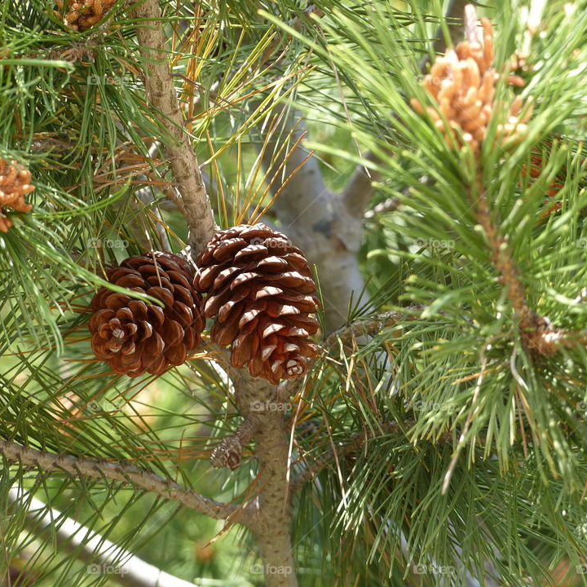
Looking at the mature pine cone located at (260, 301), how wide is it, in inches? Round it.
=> In reality, the mature pine cone located at (260, 301) is 2 in wide.
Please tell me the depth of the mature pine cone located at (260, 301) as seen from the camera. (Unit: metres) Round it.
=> The z-distance from the camera to the mature pine cone located at (260, 301) is 0.57 m.
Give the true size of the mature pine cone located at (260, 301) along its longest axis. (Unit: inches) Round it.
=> Judging from the image, the mature pine cone located at (260, 301) is about 3 in long.
